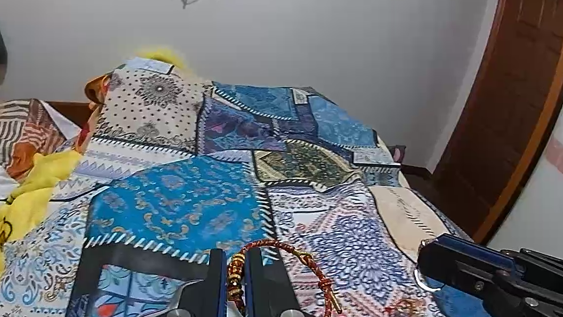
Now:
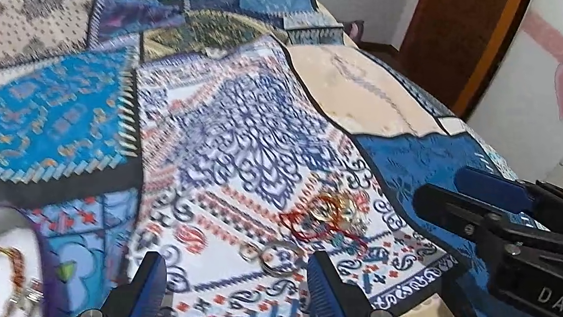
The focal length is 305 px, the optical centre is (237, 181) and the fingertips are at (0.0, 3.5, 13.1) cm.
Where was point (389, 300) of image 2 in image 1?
out of view
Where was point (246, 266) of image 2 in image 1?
out of view
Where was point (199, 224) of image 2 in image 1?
[344, 310]
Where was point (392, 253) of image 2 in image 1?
out of view
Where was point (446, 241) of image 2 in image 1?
out of view
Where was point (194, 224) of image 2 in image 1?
[342, 310]
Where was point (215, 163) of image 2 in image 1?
[349, 276]
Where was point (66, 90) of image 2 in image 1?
[211, 193]
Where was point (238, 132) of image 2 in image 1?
[359, 258]
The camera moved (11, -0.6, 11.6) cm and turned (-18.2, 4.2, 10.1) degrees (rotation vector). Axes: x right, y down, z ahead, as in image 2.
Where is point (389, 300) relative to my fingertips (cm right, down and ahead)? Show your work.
Same point in image 1: out of view, so can't triangulate
Depth ~ 12.3 cm
Right of the camera ~ 7.2 cm
Down from the camera ~ 5.6 cm
Offset = (right, down, depth) - fingertips = (7.2, 5.6, 12.3) - (0.0, 3.5, 13.1) = (7.2, 2.1, -0.8) cm
Between the fingers? no
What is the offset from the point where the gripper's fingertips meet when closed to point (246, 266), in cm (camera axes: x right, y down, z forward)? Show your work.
Same point in image 1: out of view, so can't triangulate
Depth ~ 14.7 cm
Right of the camera = (x - centre x) * depth / focal length = (246 - 237) * 14.7 / 305 = 0.4 cm
Down from the camera = (y - centre y) * depth / focal length = (266 - 181) * 14.7 / 305 = 4.1 cm
Offset = (right, down, depth) - fingertips = (0.4, 4.1, 14.7) - (0.0, 3.5, 13.1) = (0.4, 0.6, 1.6) cm
Between the fingers? maybe
